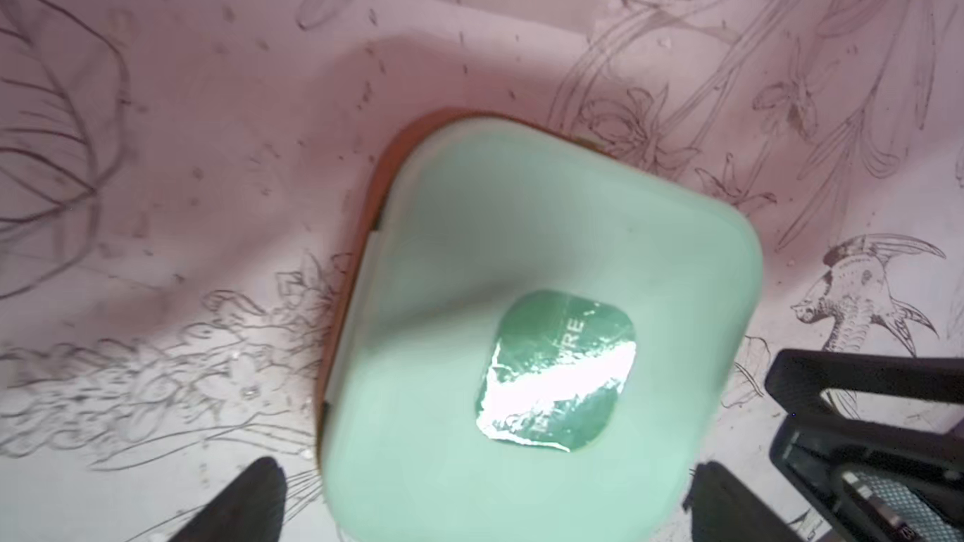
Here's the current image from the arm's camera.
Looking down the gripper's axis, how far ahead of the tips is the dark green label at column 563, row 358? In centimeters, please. Approximately 3.2 centimeters.
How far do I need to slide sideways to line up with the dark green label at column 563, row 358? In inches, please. 0.7 inches right or so.
